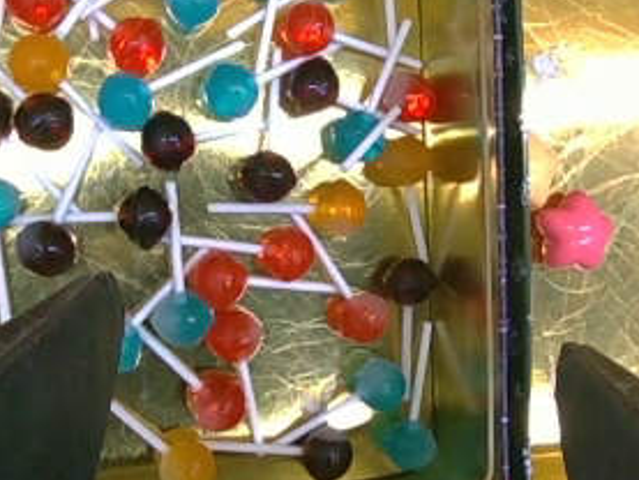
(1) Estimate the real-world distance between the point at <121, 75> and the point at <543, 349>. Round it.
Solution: 15 cm
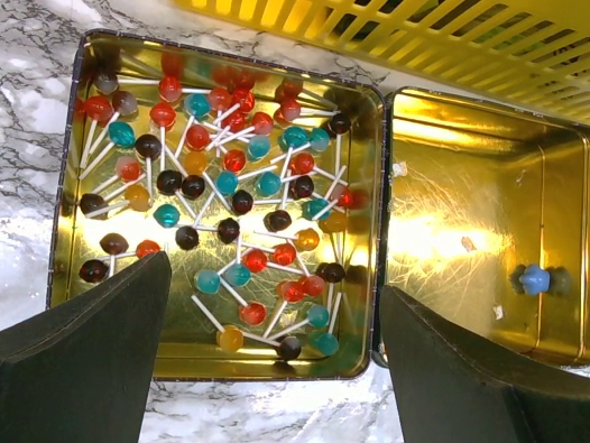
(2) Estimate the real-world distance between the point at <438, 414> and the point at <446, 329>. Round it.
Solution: 2 cm
